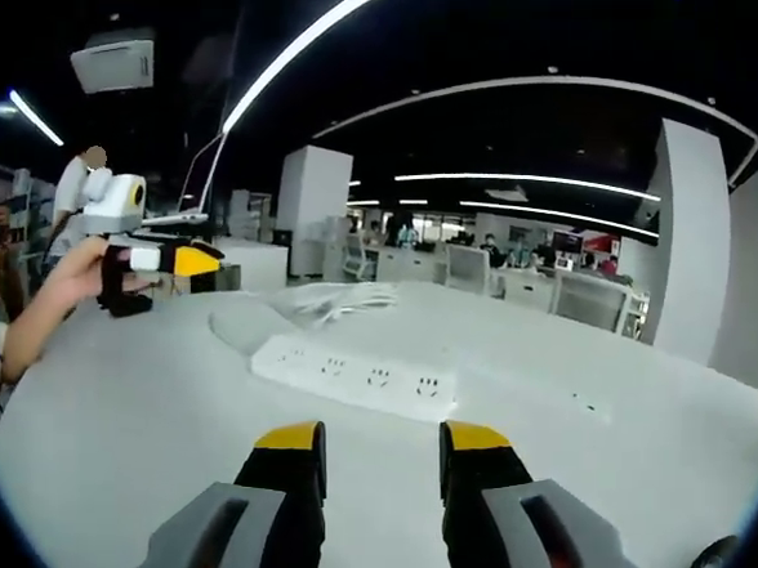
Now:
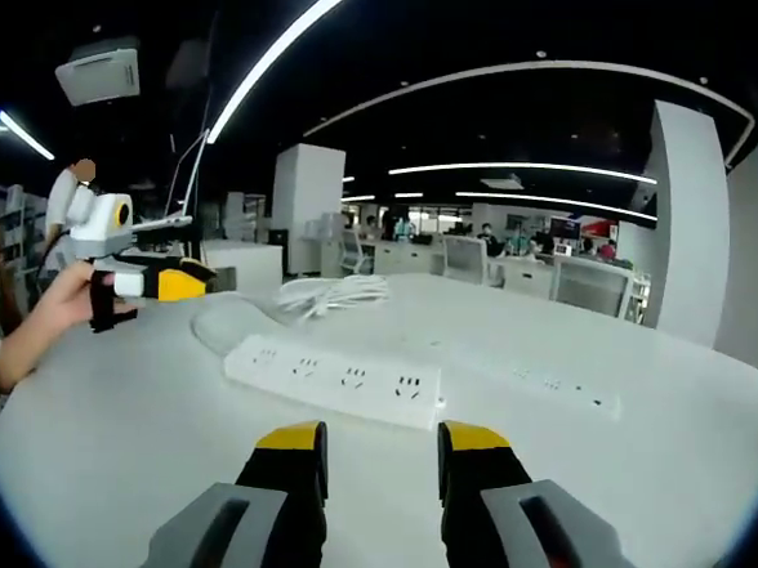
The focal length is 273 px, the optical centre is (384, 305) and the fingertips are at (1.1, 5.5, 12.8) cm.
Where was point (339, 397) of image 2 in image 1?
[366, 395]
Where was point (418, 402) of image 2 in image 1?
[436, 401]
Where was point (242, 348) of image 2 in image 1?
[268, 347]
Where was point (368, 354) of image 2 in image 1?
[384, 357]
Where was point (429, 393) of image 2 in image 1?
[446, 393]
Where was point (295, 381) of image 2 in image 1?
[324, 380]
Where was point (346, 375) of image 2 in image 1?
[371, 375]
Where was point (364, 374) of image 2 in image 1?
[387, 374]
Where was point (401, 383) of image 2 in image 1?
[421, 383]
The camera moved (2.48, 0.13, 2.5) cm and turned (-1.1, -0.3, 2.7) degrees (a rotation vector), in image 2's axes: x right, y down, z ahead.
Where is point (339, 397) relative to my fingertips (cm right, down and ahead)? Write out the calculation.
Same point in image 1: (366, 395)
Lens distortion: small
Corrected for the turn = (366, 395) rotated by (1.1, 0.3, -2.7) degrees = (372, 390)
Disparity in x = 372 − 339 = 33 px
Pixels from centre = 372 − 384 = -12 px
Depth = (focal length × move right − pixels from centre × move ahead) ÷ disparity = (273 × 2.48 − (-12) × 2.5) ÷ 33 = (677.04 − (-30)) ÷ 33 = 707.04 ÷ 33 = 21.4 cm
Right of the camera ≈ -3.7 cm
Down from the camera ≈ 7.6 cm
Offset = (right, down, depth) − fingertips = (-3.7, 7.6, 21.4) − (1.1, 5.5, 12.8) = (-4.8, 2.1, 8.6) cm
Between the fingers? no
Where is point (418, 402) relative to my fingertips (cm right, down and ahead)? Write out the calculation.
Same point in image 1: (436, 401)
Lens distortion: too large to triangulate
Estimated depth ≈ 21.2 cm
Right of the camera ≈ 2.8 cm
Down from the camera ≈ 8.0 cm
Offset = (right, down, depth) − fingertips = (2.8, 8.0, 21.2) − (1.1, 5.5, 12.8) = (1.7, 2.5, 8.4) cm
Between the fingers? no
